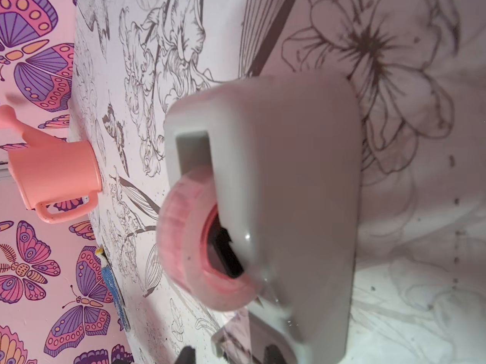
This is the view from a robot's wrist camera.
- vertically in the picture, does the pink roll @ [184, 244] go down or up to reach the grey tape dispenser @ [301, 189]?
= up
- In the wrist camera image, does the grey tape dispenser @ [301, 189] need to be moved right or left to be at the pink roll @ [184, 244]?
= left
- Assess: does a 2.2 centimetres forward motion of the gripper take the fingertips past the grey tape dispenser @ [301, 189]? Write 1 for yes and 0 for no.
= 1
